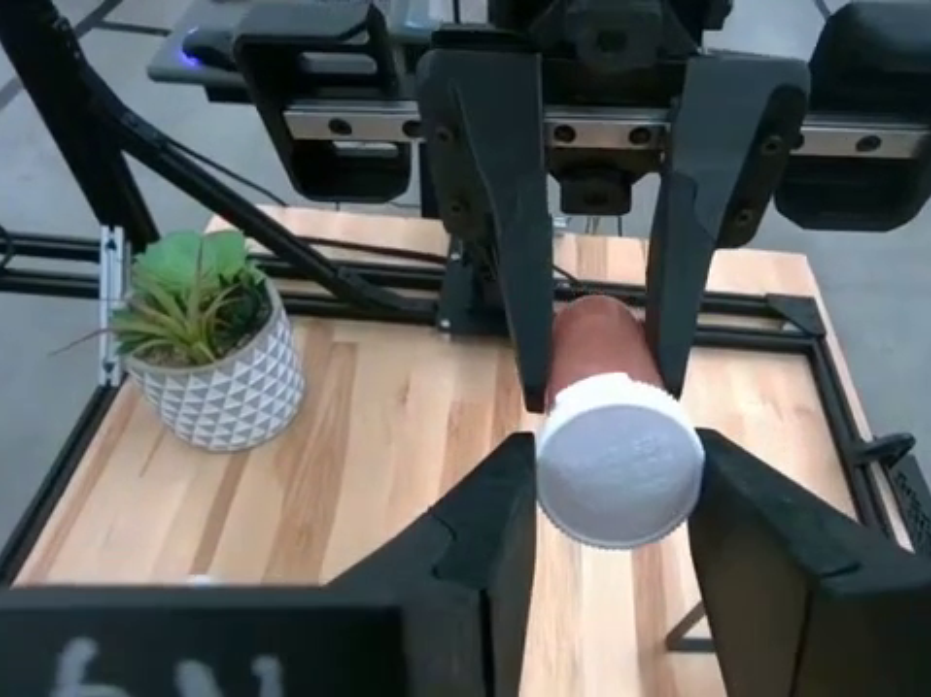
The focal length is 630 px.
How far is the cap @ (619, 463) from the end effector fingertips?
16 millimetres from the fingertips.
